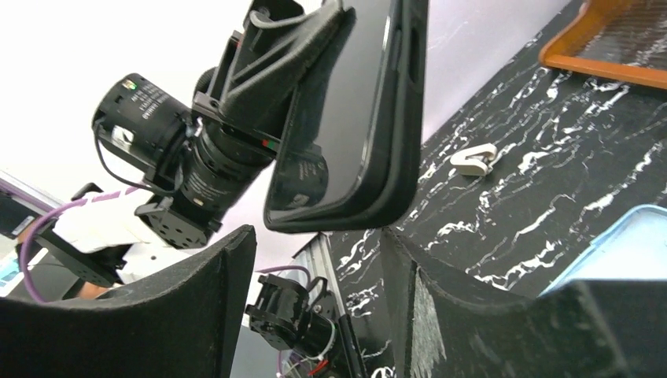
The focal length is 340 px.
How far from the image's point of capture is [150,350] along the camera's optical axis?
6.1 centimetres

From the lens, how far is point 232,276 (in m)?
0.111

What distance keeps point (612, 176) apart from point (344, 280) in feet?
1.366

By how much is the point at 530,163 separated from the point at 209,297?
0.492 meters

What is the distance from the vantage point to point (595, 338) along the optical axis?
35 mm

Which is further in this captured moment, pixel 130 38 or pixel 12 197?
pixel 12 197

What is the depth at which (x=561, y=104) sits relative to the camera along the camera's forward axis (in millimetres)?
497

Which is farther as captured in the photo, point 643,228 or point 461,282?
point 643,228

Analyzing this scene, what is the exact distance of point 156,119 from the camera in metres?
0.247

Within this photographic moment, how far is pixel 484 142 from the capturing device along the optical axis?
572mm

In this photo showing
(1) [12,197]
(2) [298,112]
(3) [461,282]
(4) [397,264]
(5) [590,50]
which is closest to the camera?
(3) [461,282]

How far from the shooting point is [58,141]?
0.628 m

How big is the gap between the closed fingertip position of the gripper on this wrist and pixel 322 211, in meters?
0.046

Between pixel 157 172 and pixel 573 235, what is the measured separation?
41.3 centimetres

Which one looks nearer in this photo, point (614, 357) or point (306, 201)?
point (614, 357)

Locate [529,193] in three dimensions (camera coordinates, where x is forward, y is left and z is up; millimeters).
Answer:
(439, -254, -1)

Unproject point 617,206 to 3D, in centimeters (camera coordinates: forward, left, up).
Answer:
(34.9, -29.3, -1.5)

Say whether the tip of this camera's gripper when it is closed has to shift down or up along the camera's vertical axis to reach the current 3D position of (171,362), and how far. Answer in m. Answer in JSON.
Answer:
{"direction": "down", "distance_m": 0.017}

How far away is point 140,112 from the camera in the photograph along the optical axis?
24.3 cm

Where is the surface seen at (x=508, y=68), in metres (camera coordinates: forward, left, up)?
(0.661, -0.341, 0.241)

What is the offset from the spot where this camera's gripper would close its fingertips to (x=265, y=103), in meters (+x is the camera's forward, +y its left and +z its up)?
(0.025, 0.027, 0.063)

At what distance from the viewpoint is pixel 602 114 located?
43.3 cm

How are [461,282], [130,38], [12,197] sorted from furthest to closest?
1. [12,197]
2. [130,38]
3. [461,282]

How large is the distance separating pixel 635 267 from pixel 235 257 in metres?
0.357

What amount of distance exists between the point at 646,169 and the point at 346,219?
406 millimetres

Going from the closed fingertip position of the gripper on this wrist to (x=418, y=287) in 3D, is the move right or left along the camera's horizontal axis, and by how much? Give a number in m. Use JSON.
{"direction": "right", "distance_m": 0.029}
